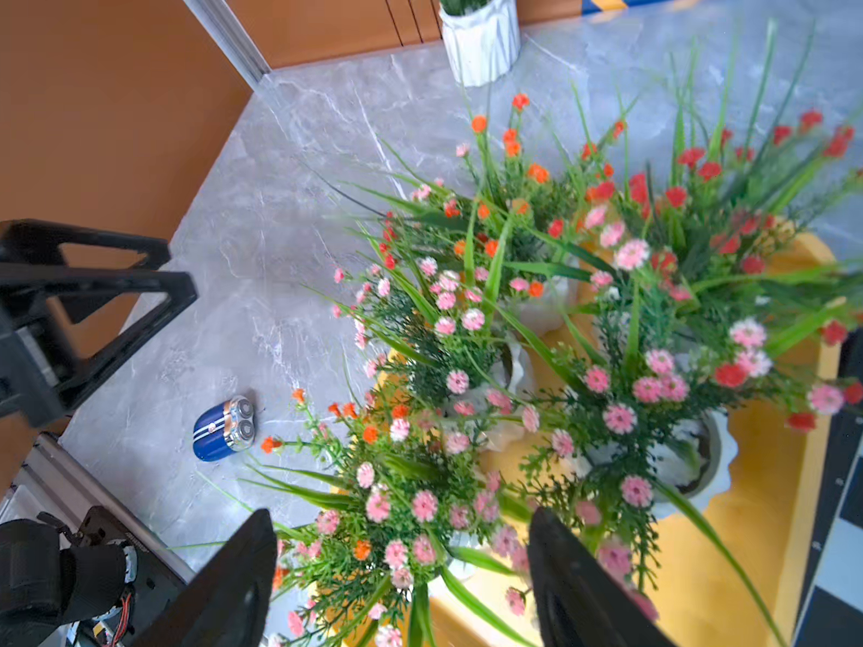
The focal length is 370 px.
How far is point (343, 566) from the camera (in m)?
0.169
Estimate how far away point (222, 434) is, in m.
0.399
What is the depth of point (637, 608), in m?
0.064
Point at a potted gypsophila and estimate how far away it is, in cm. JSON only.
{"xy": [479, 25], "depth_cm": 42.4}
